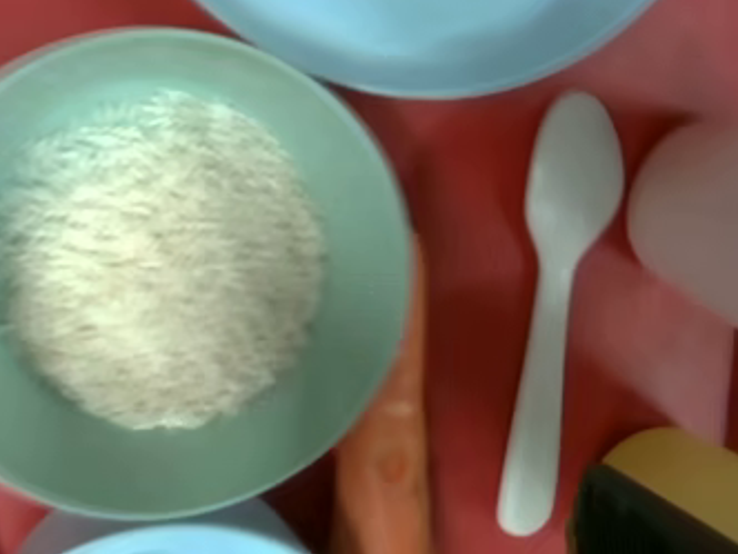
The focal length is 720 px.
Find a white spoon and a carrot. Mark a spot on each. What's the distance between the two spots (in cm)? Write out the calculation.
White spoon: pixel (574, 176), depth: about 22.8 cm
Carrot: pixel (381, 539), depth: about 21.9 cm
Difference in the image plane: about 12.7 cm
Depth difference = 22.8 - 21.9 = 0.9 cm
Distance = sqrt(difference in the image plane^2 + depth difference^2) = sqrt(12.7^2 + 0.9^2) = 12.7 cm
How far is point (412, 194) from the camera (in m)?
0.224
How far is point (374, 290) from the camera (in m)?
0.186
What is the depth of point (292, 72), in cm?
15.9
